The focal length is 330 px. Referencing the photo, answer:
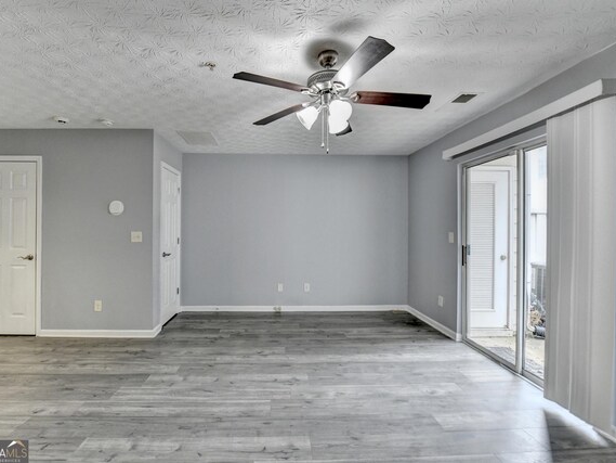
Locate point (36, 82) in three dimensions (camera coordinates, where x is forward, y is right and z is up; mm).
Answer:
(2518, -2115, 1154)

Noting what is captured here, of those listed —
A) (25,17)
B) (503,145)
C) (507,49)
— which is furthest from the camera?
(503,145)

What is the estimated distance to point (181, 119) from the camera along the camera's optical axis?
336 cm

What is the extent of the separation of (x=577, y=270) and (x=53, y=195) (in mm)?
4970

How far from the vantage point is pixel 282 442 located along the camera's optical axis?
193 cm

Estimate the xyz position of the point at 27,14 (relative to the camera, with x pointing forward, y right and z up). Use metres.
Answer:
(1.71, -1.48, 1.14)

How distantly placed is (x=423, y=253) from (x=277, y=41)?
3.49m

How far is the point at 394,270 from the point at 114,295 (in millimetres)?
3820

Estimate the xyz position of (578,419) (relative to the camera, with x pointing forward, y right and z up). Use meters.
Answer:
(2.19, 1.82, -1.26)

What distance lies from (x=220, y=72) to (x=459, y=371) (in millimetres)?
3165

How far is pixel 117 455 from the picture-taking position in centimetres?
180

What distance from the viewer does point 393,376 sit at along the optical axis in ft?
9.16

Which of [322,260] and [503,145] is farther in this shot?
[322,260]

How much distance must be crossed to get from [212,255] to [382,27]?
3.90m

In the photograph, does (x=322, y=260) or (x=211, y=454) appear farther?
(x=322, y=260)

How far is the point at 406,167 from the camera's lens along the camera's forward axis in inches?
199

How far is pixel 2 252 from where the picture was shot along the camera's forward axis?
12.2 ft

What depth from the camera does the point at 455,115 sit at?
3.26 meters

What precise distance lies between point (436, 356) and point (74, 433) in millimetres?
3012

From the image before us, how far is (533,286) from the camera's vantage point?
12.2 feet

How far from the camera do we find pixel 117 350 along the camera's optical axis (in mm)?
3322

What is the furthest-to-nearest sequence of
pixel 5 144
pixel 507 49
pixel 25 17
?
pixel 5 144 → pixel 507 49 → pixel 25 17

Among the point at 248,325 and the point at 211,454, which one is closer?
the point at 211,454
